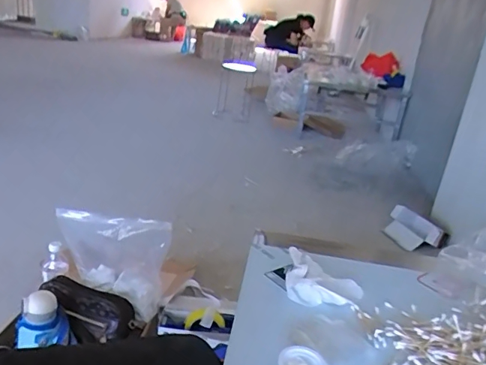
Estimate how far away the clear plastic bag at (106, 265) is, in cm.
114.2
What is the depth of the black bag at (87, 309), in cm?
109.9
